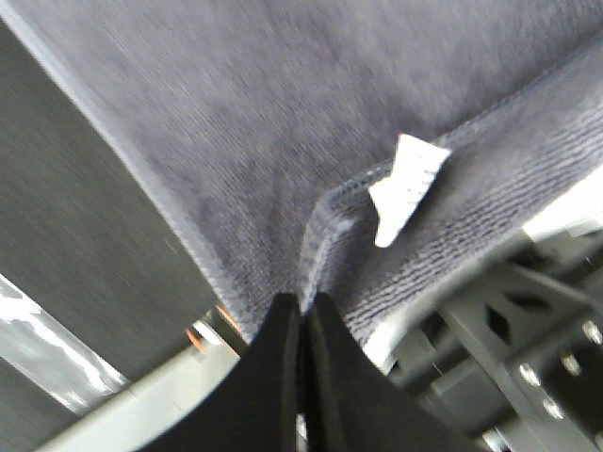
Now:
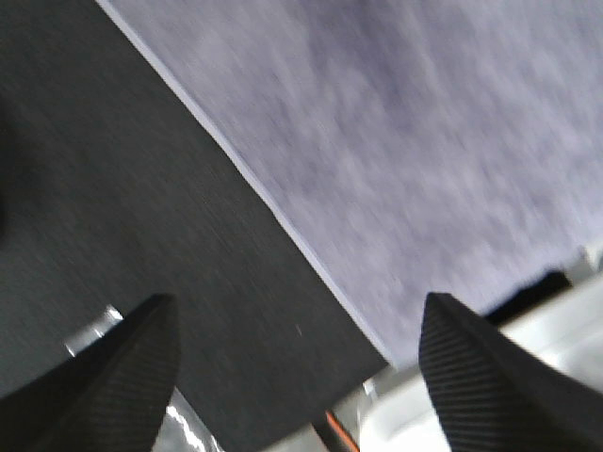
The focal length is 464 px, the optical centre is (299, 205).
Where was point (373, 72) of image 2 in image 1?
out of view
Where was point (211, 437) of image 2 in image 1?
[95, 350]
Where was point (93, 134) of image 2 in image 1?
out of view
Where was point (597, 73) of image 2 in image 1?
out of view
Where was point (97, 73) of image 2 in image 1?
out of view
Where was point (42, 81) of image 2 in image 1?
out of view
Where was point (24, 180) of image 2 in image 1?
out of view
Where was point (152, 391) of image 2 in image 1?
on the gripper
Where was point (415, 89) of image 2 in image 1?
out of view
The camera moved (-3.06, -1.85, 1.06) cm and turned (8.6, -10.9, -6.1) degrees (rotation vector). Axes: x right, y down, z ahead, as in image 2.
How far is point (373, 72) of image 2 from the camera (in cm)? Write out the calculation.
Match in image 1: out of view, so can't triangulate
Estimated depth ≈ 24.9 cm
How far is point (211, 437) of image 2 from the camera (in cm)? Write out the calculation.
Match in image 1: (95, 350)
Lens distortion: small
Without the rotation = (95, 350) rotated by (-8.6, 10.9, 6.1) degrees = (168, 400)
Shift in x = 168 - 211 = -43 px
Pixels from centre = 168 - 299 = -131 px
Depth = (focal length × move right - pixels from centre × move ahead) / shift = (464 × (-3.06) - (-131) × 1.06) / (-43) = (-1419.84 - (-138.86)) / (-43) = -1280.98 / (-43) = 29.8 cm
